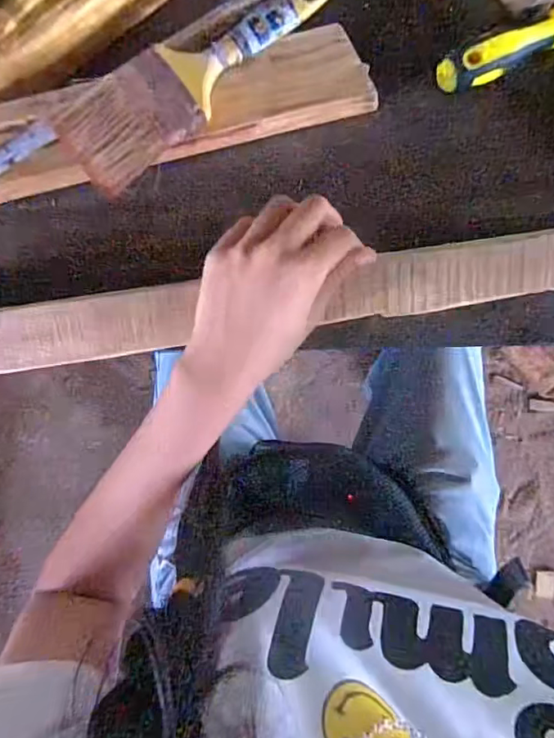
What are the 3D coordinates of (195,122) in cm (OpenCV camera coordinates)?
(-5.5, -16.7, 34.5)

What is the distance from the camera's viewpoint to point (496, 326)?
23.05 inches

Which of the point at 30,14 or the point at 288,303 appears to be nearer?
the point at 288,303

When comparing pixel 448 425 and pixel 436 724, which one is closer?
pixel 436 724

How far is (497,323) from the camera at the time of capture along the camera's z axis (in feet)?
1.917

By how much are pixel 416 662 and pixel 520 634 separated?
60 mm

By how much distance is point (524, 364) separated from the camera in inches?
42.69

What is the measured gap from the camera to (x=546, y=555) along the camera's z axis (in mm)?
1032

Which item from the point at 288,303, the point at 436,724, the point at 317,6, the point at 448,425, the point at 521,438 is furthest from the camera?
the point at 521,438

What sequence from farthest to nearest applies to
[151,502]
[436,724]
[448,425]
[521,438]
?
1. [521,438]
2. [448,425]
3. [151,502]
4. [436,724]

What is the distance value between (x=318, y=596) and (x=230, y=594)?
44 mm

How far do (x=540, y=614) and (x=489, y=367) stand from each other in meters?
0.487

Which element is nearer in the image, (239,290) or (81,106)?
(239,290)

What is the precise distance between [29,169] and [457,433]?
0.486 meters

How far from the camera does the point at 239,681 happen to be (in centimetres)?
20.7

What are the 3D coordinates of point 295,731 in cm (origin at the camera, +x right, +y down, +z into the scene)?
(0.7, 13.7, 19.4)

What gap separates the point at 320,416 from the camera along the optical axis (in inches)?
42.78

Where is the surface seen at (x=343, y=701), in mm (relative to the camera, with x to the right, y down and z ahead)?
(27, 135, 209)

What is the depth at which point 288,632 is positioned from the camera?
23.2 centimetres

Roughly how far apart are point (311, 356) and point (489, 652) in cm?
85.2

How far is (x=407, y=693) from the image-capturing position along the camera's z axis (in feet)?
0.721

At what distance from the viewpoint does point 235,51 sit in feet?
1.143

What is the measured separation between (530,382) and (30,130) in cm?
103.5
